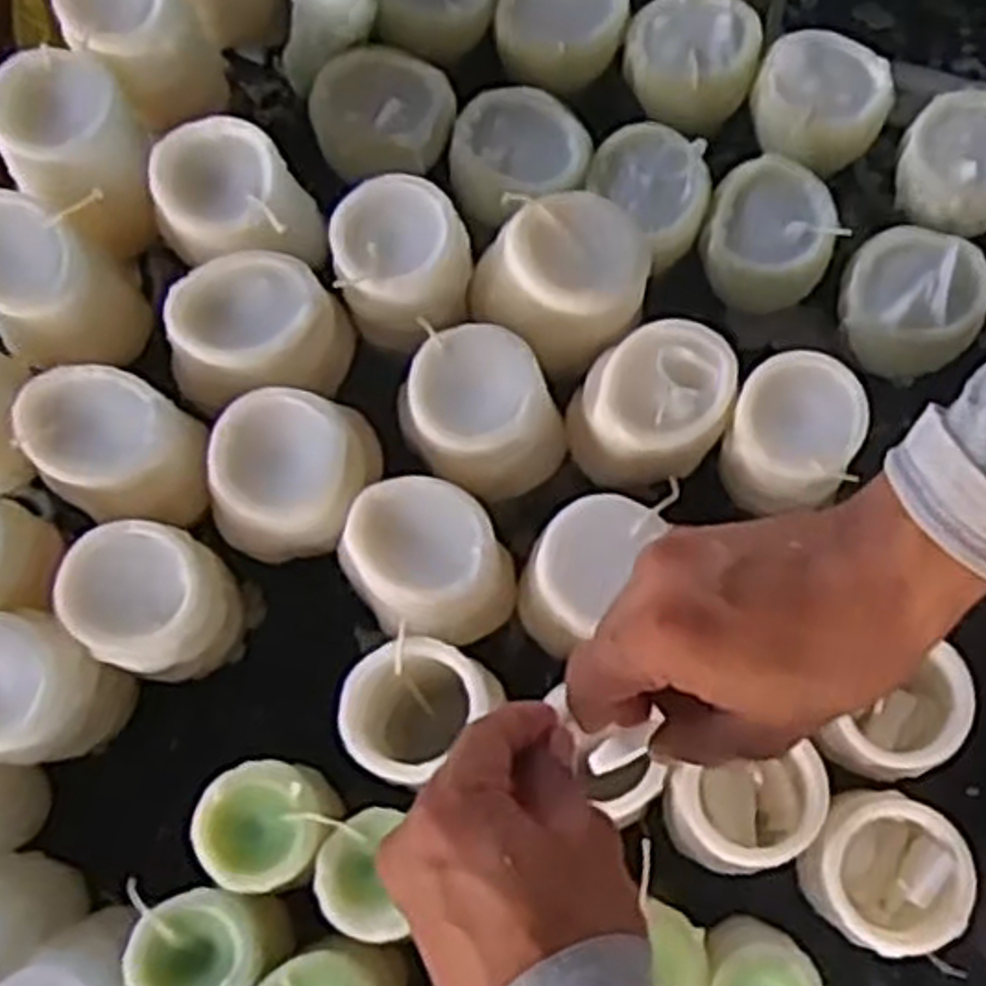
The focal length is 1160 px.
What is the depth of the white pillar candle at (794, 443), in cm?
55.4
